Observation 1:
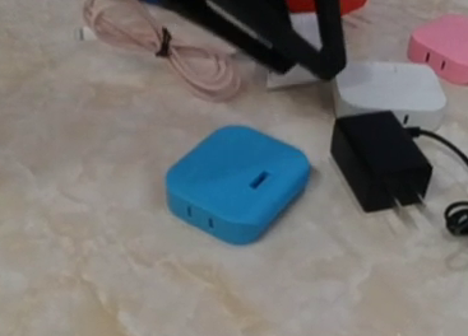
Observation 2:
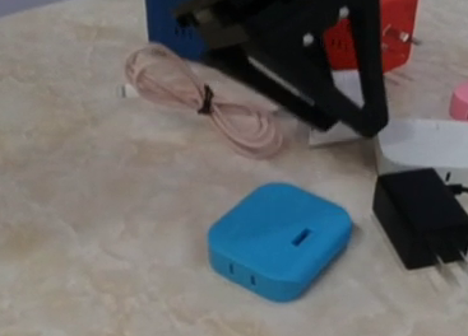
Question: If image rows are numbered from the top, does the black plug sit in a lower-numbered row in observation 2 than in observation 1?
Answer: No

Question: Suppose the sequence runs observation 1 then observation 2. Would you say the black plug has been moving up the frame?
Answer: No

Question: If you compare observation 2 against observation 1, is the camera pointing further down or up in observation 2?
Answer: Up

